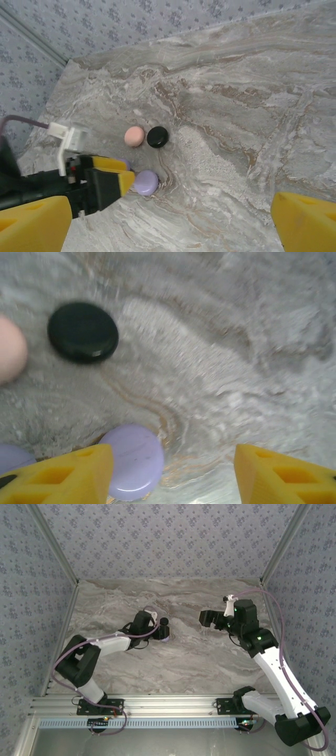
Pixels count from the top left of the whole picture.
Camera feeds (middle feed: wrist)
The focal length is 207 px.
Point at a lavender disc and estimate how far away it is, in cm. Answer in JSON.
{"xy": [134, 462], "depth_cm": 13.8}
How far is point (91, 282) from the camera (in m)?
0.179
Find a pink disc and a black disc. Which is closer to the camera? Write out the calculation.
Pink disc: pixel (9, 348), depth: about 12.1 cm
Black disc: pixel (83, 332), depth: about 14.4 cm
Compare the depths: 12.1 < 14.4
Answer: pink disc
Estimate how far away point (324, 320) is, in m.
0.397
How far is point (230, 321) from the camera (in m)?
0.257
